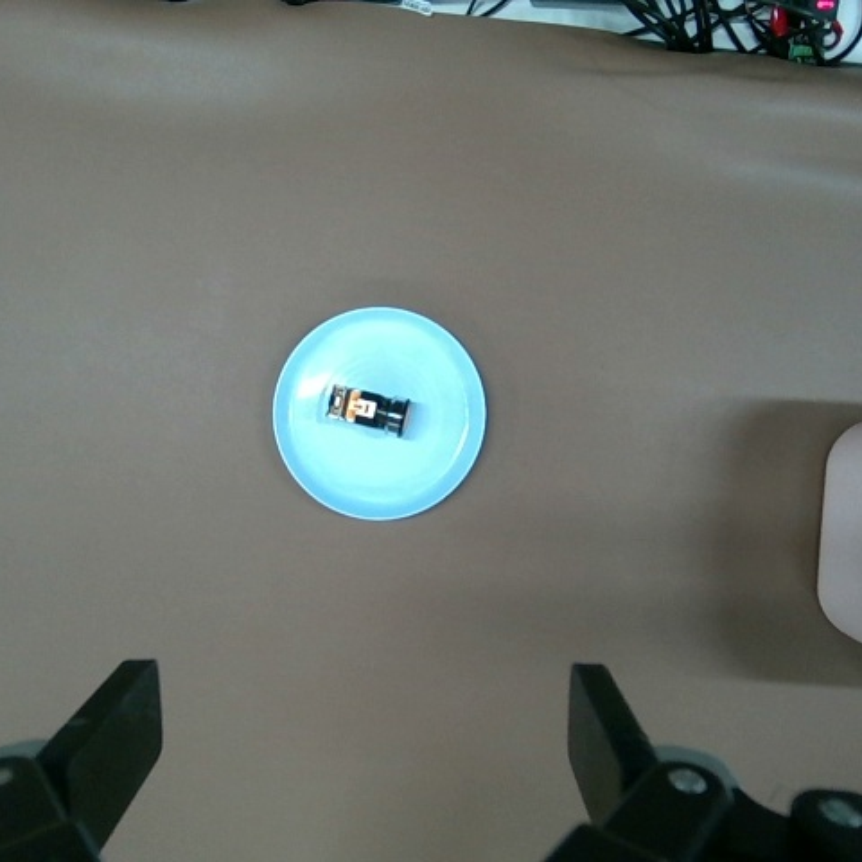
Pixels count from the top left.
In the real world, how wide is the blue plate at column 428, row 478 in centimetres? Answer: Just about 18.9 centimeters.
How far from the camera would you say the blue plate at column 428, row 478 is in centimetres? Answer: I'd say 62.2 centimeters.
